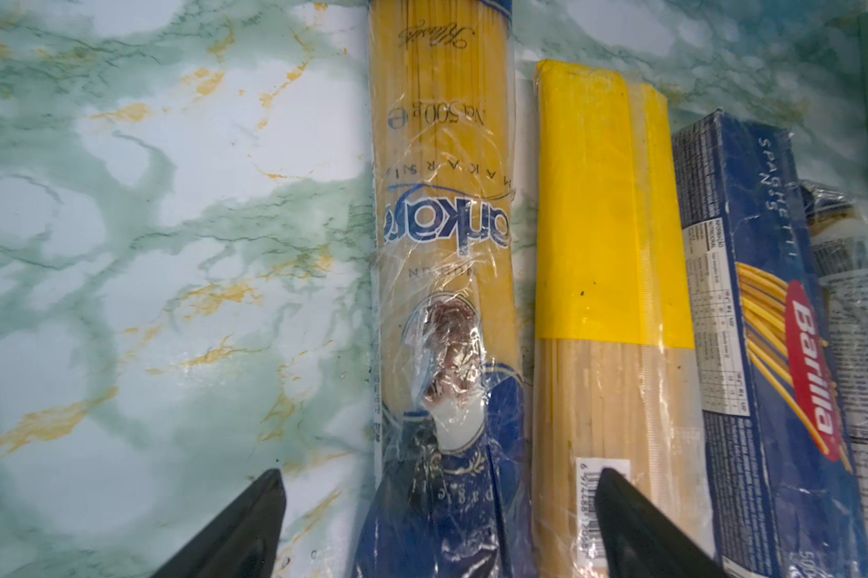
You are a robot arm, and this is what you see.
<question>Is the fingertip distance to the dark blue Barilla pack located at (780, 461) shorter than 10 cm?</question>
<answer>No.</answer>
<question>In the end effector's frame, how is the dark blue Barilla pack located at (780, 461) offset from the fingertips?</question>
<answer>17.1 cm to the right, then 6.0 cm down, then 5.4 cm forward.</answer>
